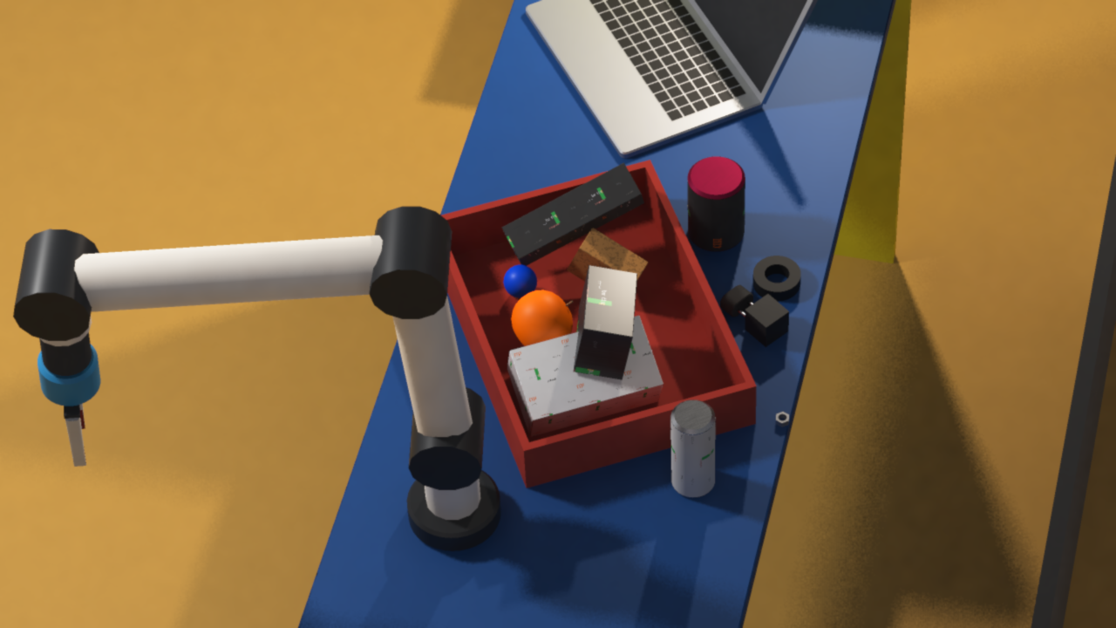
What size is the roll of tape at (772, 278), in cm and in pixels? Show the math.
Physical size ≈ 6.0 cm
Endpoints: (753, 278), (800, 278)
Apparent size = 800 - 753 = 47 px
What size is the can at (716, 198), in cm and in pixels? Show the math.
Physical size ≈ 12.6 cm
Endpoints: (716, 156), (716, 251)
Apparent size = 251 - 156 = 95 px
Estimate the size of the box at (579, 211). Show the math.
Physical size ≈ 17.5 cm
Endpoints: (512, 247), (634, 182)
Apparent size = √((634 - 512)² + (247 - 182)²) = 138 px
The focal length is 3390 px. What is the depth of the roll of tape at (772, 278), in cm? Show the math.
Distance = focal length · physical size / apparent size = 3390 · 6.0 / 47 = 432.8 cm
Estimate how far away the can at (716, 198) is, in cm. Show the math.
Distance = focal length · physical size / apparent size = 3390 · 12.6 / 95 = 449.6 cm
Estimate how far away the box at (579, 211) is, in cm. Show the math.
Distance = focal length · physical size / apparent size = 3390 · 17.5 / 138 = 429.9 cm
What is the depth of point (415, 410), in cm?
396.1
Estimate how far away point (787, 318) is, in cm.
429.6
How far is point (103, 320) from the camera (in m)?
5.248
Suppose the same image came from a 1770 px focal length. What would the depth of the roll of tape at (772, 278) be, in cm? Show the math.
Distance = focal length · physical size / apparent size = 1770 · 6.0 / 47 = 226.0 cm
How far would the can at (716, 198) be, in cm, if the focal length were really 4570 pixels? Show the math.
Distance = focal length · physical size / apparent size = 4570 · 12.6 / 95 = 606.1 cm
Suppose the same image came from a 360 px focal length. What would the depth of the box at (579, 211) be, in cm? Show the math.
Distance = focal length · physical size / apparent size = 360 · 17.5 / 138 = 45.7 cm
